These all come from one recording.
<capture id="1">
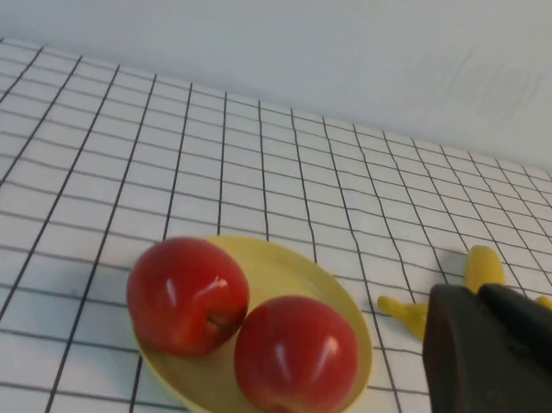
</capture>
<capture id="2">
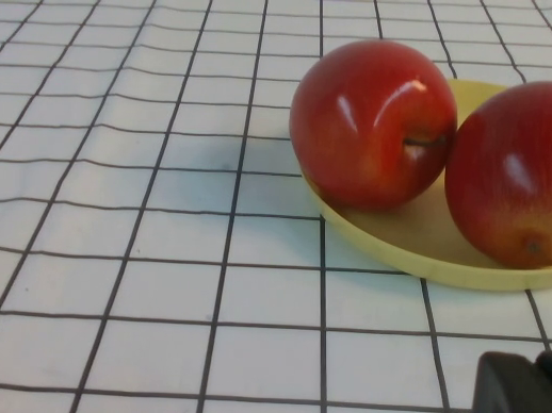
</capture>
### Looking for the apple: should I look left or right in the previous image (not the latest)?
Left.

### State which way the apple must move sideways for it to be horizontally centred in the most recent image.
Left.

